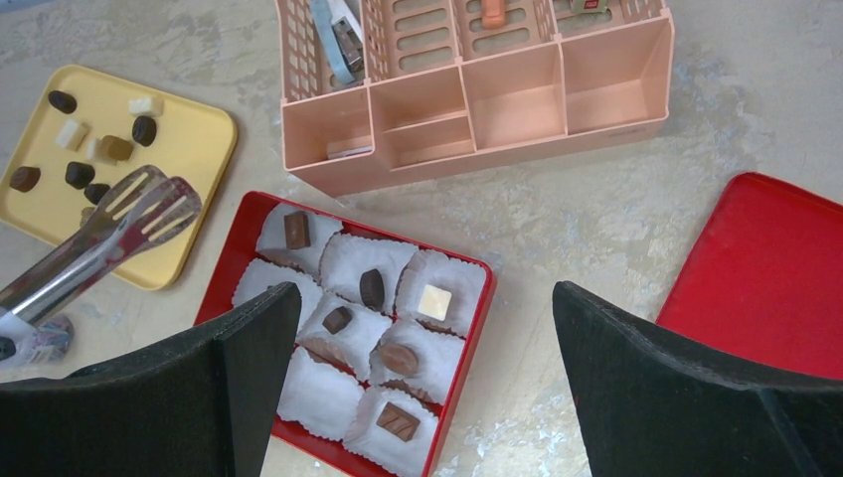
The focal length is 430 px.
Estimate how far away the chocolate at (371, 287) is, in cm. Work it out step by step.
Real size ~ 3.8 cm
Edge pixels: (371, 269), (371, 309)
Size in the image = 309 - 269 = 40 px
Depth = focal length * real size / size in the image = 430 * 3.8 / 40 = 40.9 cm
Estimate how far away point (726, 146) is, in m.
0.380
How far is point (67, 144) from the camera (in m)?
0.530
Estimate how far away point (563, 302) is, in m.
0.139
